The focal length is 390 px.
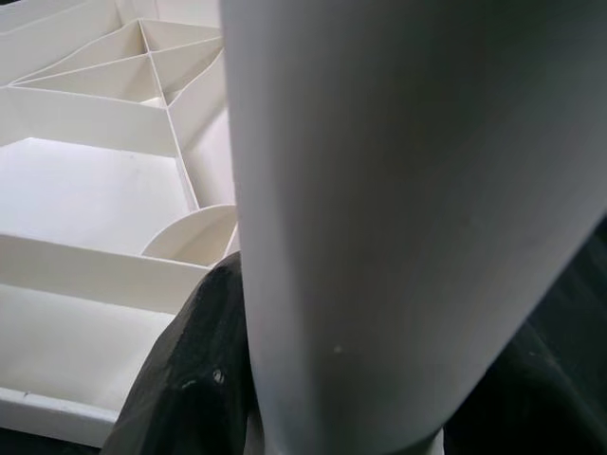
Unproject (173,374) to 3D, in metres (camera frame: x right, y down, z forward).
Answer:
(-0.018, 0.021, 0.055)

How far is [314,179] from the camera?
4.9cm

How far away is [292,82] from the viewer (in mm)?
45

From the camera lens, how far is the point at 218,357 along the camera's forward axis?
5.7 centimetres

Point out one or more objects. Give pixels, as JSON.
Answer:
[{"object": "leg", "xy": [408, 209]}]

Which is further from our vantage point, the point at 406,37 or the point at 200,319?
the point at 200,319

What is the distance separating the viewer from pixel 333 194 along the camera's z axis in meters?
0.05

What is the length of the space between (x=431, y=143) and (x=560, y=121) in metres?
0.01

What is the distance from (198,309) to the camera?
2.46 inches

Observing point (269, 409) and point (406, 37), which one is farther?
point (269, 409)

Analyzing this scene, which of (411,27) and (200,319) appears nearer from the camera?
(411,27)

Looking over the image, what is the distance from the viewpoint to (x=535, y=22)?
3.8 centimetres

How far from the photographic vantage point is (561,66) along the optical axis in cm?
4.0

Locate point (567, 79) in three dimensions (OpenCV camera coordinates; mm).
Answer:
(28, -16, 41)

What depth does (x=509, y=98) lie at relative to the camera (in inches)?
1.64
